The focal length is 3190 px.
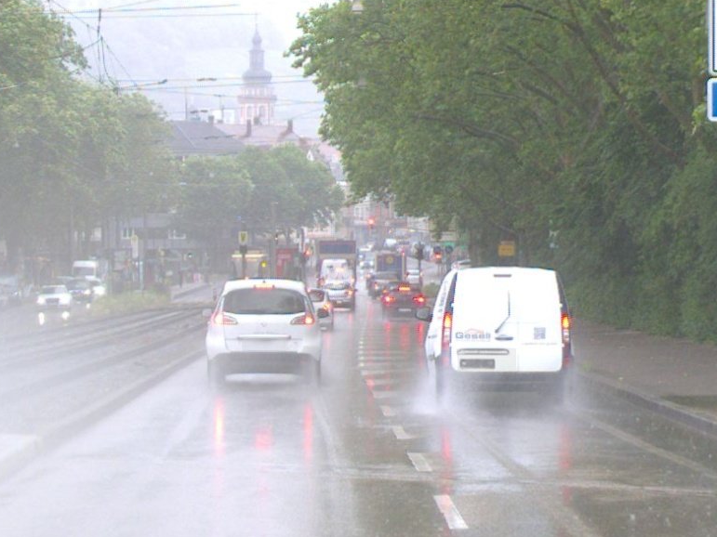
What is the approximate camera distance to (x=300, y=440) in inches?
1906

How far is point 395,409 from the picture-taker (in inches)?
1530

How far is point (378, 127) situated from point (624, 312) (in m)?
3.73

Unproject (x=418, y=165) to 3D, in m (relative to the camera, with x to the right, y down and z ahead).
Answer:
(0.72, -1.25, 38.88)

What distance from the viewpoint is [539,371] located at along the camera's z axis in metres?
39.6

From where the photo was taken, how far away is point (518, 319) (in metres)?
39.6

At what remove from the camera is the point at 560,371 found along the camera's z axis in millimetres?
39533

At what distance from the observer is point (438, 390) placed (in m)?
38.9

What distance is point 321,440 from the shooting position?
4842 cm

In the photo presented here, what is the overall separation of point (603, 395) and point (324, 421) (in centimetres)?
1025

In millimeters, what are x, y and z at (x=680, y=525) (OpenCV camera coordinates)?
(3912, 3109, 38685)

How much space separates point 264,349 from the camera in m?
48.4

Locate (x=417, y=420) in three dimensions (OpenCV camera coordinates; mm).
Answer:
(714, 1841, 38840)

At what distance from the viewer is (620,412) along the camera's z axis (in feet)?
127
